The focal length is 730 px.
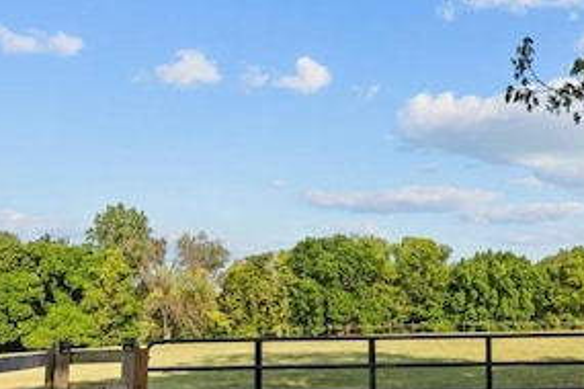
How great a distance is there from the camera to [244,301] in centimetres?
6022

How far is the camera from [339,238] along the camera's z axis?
6503 centimetres

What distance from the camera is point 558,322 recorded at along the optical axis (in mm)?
61778

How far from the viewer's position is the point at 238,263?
63.0 meters

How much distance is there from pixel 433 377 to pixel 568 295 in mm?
50845

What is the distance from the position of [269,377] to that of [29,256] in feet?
128

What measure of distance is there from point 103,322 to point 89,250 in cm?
588

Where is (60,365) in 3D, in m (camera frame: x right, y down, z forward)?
(-2.20, 1.66, 7.31)

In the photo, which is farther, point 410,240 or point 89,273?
point 410,240

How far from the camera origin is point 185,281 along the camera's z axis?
5872 centimetres

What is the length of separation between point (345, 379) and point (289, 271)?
44.7 metres

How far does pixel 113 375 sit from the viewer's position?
2448cm

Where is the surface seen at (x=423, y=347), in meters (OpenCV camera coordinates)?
(6.76, 7.84, 36.72)

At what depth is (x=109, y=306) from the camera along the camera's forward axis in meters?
53.0

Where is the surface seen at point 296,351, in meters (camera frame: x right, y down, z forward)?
(0.26, 7.28, 33.83)

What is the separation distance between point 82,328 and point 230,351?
647 inches

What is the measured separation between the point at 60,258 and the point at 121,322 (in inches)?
240

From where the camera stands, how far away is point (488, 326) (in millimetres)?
59491

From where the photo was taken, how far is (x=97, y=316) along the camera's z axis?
52.4 m
